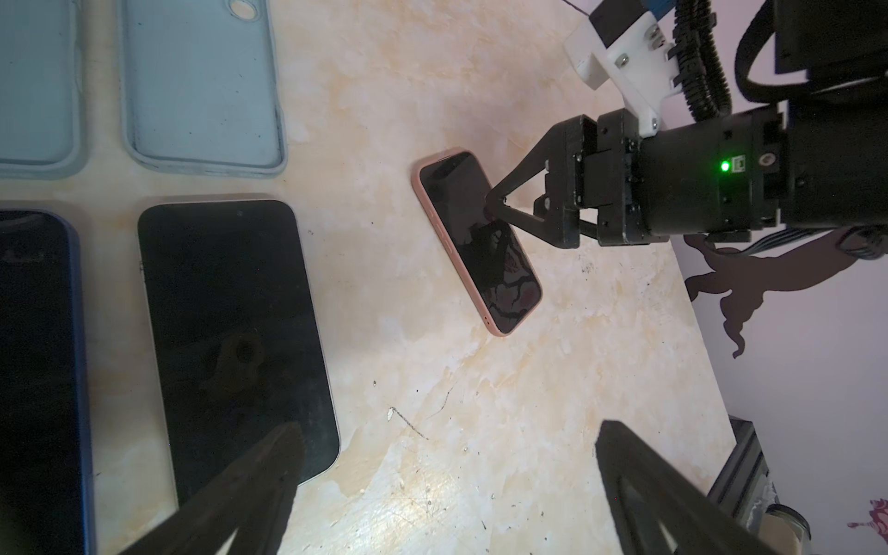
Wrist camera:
After turning the printed photo 360 degrees, which side of the black phone @ x=242, y=371 is the pink-cased phone @ x=448, y=153 on, left or right?
A) left B) right
Answer: B) right
If you cut out the pink-cased phone @ x=448, y=153 and the black phone @ x=242, y=371 and pasted them in a row keeping their left-to-right order, which would be leftmost, the black phone @ x=242, y=371 or the pink-cased phone @ x=448, y=153?
A) the pink-cased phone B) the black phone
Answer: B) the black phone
